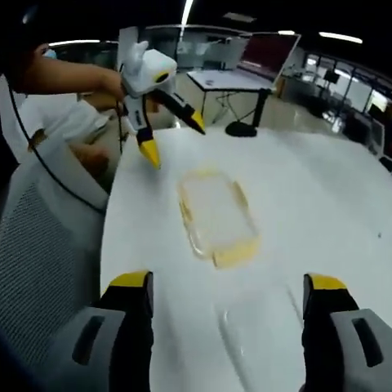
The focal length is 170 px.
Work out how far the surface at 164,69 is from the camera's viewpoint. 7.8 inches.
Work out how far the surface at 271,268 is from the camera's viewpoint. 8.7 inches.
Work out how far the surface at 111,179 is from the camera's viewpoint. 21.8 inches.
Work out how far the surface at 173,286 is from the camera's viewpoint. 8.2 inches.
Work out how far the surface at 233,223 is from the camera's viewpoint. 10.9 inches.
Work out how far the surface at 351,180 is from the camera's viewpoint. 14.7 inches.
